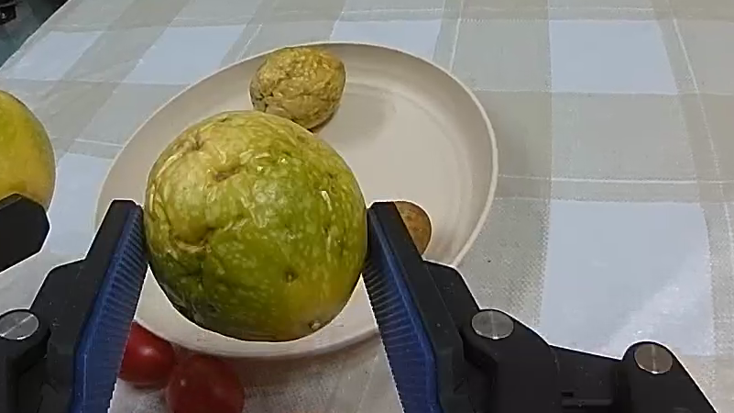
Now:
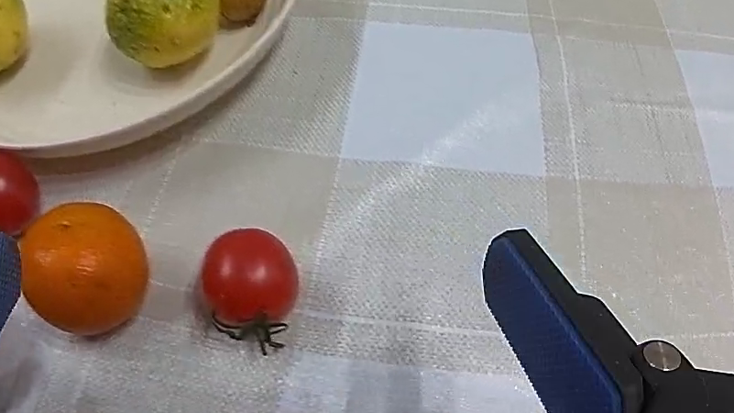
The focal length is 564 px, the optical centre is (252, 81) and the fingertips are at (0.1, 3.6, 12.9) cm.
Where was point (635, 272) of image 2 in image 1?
out of view
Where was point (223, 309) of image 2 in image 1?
out of view
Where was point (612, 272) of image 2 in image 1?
out of view
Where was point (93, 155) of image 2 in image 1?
[297, 355]
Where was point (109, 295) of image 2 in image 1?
out of view
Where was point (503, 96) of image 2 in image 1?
[678, 275]
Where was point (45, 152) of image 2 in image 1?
[250, 355]
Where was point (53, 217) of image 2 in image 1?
out of view
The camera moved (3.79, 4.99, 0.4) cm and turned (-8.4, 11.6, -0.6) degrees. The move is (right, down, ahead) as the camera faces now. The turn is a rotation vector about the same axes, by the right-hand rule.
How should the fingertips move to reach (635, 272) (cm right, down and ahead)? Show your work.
Match in image 1: out of view, so can't triangulate
Depth by eye: about 15.8 cm
Right of the camera: about 13.6 cm
Down from the camera: about 6.8 cm
Offset = (right, down, depth) - fingertips = (13.6, 6.8, 15.8) - (0.1, 3.6, 12.9) = (13.5, 3.2, 2.9) cm
Between the fingers? no
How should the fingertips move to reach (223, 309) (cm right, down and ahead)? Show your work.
Match in image 1: out of view, so can't triangulate
Depth by eye: about 16.1 cm
Right of the camera: about -0.9 cm
Down from the camera: about 6.9 cm
Offset = (right, down, depth) - fingertips = (-0.9, 6.9, 16.1) - (0.1, 3.6, 12.9) = (-1.0, 3.3, 3.2) cm
Between the fingers? no
